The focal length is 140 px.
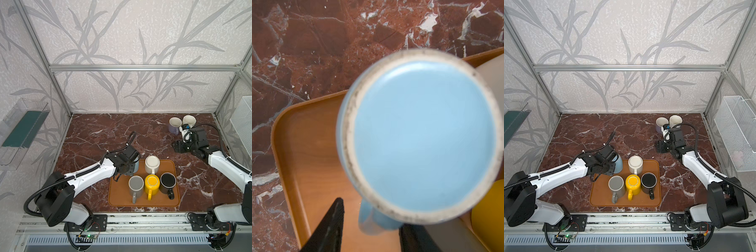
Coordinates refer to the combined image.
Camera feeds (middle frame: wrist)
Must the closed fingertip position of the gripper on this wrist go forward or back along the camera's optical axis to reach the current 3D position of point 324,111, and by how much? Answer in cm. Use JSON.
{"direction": "forward", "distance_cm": 6.0}

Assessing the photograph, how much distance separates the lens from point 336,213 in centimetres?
7.7

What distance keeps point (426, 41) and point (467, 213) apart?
0.186 m

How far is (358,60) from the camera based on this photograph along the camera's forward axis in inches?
6.12

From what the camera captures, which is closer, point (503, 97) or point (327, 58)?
point (503, 97)

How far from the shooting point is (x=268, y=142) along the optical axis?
157 millimetres

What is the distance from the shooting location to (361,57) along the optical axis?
0.156 metres

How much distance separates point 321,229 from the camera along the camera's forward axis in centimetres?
6.5

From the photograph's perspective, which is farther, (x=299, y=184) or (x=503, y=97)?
(x=299, y=184)

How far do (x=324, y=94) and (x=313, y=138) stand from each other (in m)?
0.048

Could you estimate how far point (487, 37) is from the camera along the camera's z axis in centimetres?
16.0

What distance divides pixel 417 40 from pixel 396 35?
0.023 metres

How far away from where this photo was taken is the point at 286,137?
15.2cm

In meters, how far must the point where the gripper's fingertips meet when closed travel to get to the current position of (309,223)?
0.114

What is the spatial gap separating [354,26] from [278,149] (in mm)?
149

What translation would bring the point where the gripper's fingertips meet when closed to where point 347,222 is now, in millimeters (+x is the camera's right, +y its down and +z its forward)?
(-29, 54, 68)

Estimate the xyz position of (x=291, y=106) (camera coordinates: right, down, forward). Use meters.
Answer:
(-0.090, -0.018, 0.141)

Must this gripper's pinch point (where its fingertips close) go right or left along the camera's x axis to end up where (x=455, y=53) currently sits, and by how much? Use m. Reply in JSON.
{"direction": "right", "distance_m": 0.090}

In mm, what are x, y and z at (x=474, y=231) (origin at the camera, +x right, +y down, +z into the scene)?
(106, 109, 163)

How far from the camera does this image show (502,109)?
4.00 inches

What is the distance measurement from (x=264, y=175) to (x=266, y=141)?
3.8 centimetres

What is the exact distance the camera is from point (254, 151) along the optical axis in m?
0.156

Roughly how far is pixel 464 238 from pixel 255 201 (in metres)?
0.226

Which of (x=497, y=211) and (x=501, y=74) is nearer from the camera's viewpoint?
(x=501, y=74)

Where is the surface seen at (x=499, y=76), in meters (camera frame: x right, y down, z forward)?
(0.088, -0.034, 0.108)
